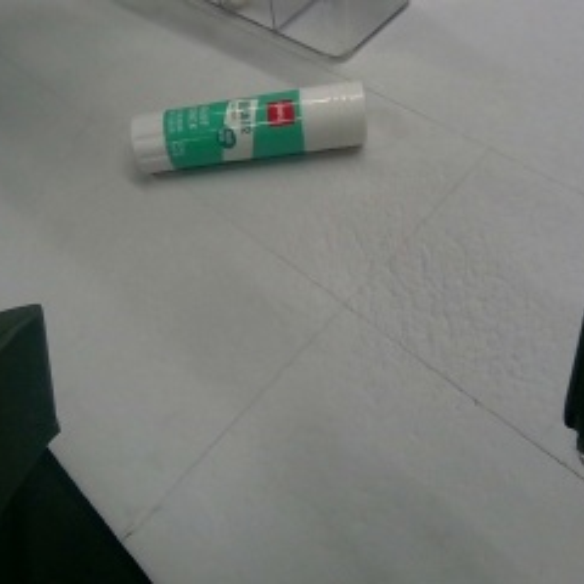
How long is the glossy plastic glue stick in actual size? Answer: Approx. 9.5 centimeters.
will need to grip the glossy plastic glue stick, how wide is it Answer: Approx. 2.4 centimeters.
